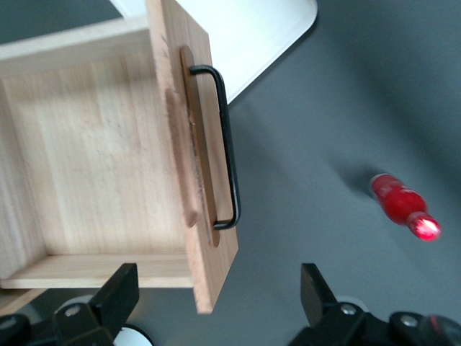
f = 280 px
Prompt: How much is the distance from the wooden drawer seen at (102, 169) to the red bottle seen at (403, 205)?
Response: 41.1 cm

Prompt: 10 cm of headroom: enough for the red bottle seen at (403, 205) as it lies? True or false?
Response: false

